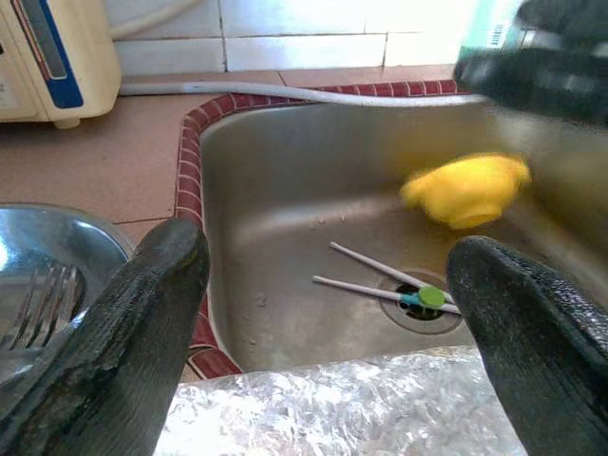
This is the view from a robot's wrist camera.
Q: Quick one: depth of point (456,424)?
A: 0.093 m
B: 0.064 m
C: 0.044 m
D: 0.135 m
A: A
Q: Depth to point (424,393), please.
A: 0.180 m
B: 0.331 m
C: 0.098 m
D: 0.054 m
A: C
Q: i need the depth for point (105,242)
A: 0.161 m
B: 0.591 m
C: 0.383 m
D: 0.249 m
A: A
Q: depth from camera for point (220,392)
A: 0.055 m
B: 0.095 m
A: B
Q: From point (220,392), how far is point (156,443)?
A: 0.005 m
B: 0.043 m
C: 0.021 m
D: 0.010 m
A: C
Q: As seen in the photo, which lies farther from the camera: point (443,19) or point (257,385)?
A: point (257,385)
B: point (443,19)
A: B
